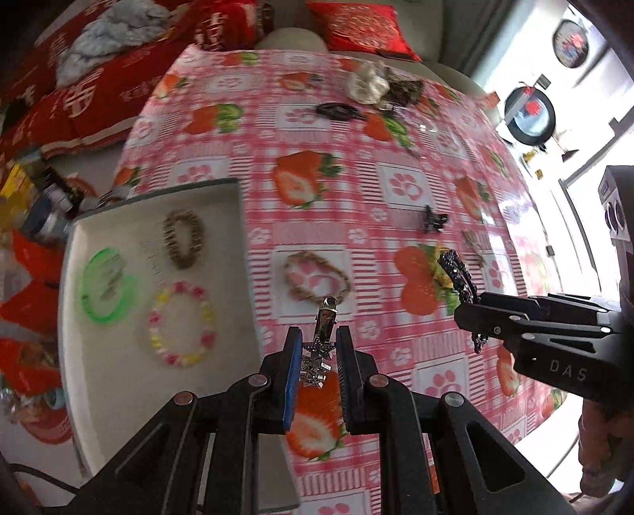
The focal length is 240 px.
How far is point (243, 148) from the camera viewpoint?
0.263m

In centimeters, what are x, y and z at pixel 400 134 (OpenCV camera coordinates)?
(12.6, -21.4, 32.4)

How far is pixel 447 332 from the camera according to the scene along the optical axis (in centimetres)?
22.8

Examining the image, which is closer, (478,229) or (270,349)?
(270,349)

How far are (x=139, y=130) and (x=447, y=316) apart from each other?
49.6cm

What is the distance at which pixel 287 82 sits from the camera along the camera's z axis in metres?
0.333

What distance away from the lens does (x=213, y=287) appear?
0.198 meters

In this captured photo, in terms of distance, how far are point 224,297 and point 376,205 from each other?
0.614 ft

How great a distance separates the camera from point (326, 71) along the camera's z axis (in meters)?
0.367

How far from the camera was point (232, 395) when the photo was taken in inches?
2.69

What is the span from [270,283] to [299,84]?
0.356 metres

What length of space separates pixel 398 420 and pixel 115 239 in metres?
0.287

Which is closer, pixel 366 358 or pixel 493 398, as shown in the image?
pixel 366 358

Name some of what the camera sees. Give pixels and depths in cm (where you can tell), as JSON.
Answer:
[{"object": "tan braided bracelet", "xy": [317, 277]}, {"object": "black clip", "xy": [337, 111], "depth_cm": 30.5}, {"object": "brown woven bracelet", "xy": [183, 238]}, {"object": "silver star hair clip", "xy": [320, 349], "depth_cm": 13.1}, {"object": "green bangle", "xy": [107, 287]}, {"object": "pastel bead bracelet", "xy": [180, 325]}]

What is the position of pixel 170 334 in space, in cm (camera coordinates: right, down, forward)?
(-12.7, 5.5, 17.6)

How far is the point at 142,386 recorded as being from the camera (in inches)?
6.17

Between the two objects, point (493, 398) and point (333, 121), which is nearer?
point (493, 398)

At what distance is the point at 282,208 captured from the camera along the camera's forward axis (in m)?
0.243
